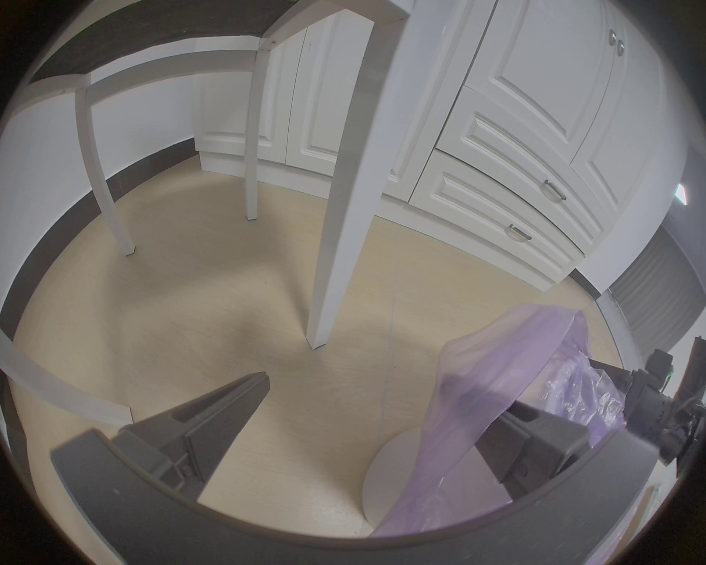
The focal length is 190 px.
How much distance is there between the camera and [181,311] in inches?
10.06

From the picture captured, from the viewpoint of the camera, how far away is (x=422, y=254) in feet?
1.772

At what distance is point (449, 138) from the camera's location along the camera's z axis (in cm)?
38.1

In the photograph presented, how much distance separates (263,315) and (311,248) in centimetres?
19.8

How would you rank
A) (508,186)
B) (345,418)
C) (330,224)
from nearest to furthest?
(330,224), (345,418), (508,186)

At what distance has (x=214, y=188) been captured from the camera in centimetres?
50.5

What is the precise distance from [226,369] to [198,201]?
0.517 m

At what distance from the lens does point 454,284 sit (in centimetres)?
49.2

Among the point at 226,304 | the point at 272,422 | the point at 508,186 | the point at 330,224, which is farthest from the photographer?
the point at 508,186

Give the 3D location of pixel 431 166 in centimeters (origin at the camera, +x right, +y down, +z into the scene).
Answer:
(21.7, -32.2, 44.9)

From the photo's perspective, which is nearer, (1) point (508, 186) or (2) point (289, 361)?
(2) point (289, 361)

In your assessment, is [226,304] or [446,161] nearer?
[226,304]

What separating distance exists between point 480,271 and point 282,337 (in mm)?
639

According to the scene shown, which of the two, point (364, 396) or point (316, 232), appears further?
point (316, 232)

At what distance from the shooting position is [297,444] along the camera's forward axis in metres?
0.195

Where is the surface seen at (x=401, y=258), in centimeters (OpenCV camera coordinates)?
(13.0, -6.7, 49.9)

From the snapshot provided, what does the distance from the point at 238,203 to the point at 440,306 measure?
612 millimetres

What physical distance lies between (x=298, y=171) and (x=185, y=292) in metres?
0.472

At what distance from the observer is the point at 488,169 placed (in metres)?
0.404

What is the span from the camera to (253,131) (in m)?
0.285

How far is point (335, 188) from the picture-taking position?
11.3 centimetres

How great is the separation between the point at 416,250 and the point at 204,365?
565mm

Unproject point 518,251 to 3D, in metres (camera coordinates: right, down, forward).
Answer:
(0.610, -0.118, 0.556)
